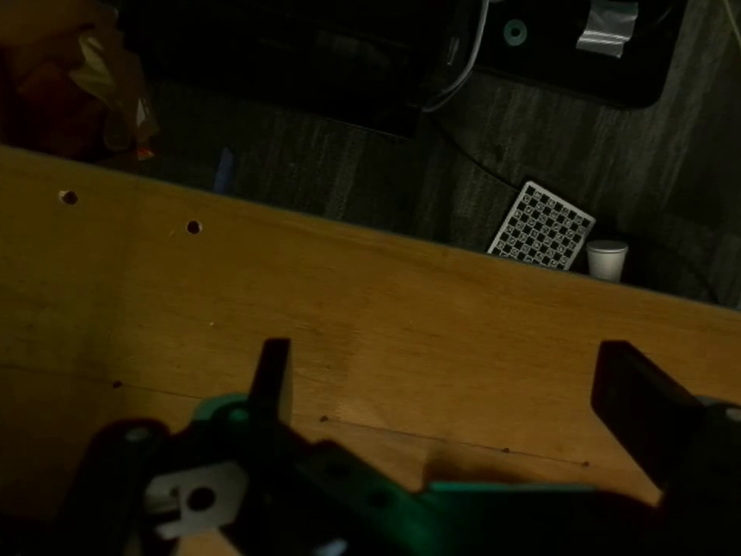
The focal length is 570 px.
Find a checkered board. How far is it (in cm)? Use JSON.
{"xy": [543, 225], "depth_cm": 140.7}
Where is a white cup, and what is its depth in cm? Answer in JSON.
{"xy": [606, 259], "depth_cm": 135.5}
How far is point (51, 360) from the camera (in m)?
0.39
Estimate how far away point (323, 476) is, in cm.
9.0
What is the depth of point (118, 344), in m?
0.39
